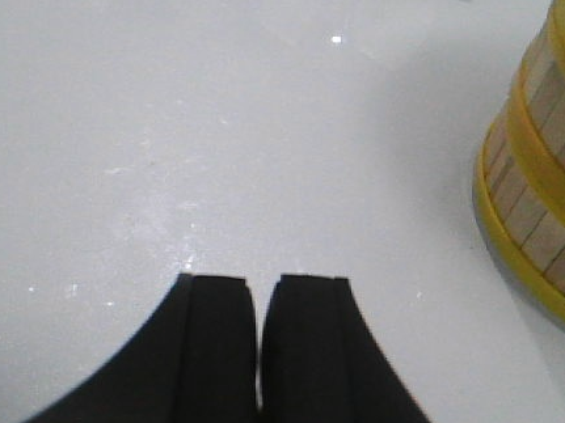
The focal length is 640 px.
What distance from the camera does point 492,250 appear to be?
0.381 meters

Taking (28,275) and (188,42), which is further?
(188,42)

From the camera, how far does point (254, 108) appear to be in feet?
1.424

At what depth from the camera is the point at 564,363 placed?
343mm

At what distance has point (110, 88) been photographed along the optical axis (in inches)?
16.90

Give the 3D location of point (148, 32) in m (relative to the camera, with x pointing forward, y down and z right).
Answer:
(0.471, -0.134, -0.100)

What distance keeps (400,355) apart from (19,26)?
1.144 ft

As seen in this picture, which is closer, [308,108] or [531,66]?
[531,66]

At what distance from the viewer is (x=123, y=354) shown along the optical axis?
0.088 meters

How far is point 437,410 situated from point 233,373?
0.839 feet

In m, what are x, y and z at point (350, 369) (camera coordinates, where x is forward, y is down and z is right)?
(0.091, 0.022, 0.009)

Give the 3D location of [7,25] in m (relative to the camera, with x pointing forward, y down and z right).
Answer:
(0.456, -0.135, -0.200)

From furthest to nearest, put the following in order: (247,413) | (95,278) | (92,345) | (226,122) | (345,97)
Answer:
(345,97) → (226,122) → (95,278) → (92,345) → (247,413)

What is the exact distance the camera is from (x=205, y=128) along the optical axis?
416 mm

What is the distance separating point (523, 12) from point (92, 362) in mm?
443

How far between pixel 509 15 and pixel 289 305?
0.503m

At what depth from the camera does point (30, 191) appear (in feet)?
1.207

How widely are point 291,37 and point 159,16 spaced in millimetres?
103

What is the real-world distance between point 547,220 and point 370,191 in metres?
0.104

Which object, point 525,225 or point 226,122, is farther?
point 226,122

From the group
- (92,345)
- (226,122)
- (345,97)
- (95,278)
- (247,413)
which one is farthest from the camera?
(345,97)

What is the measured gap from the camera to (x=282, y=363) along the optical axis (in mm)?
91

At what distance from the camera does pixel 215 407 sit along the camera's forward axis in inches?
3.19
